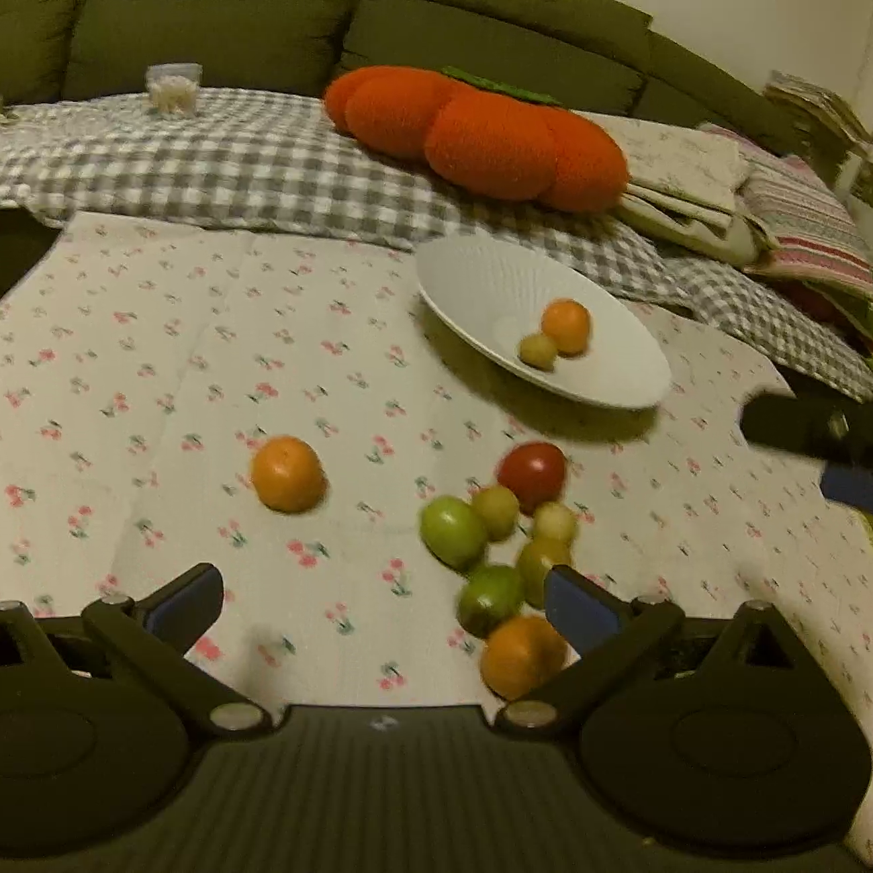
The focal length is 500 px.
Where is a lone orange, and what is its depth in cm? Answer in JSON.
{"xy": [287, 473], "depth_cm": 22.8}
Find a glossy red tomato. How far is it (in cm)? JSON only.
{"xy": [531, 466], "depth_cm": 25.1}
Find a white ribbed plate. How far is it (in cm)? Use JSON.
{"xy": [476, 288], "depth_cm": 38.6}
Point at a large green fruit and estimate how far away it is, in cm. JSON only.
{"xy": [452, 532], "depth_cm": 22.2}
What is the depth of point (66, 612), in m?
0.176
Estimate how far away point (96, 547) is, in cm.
20.0
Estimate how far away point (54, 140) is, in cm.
42.2
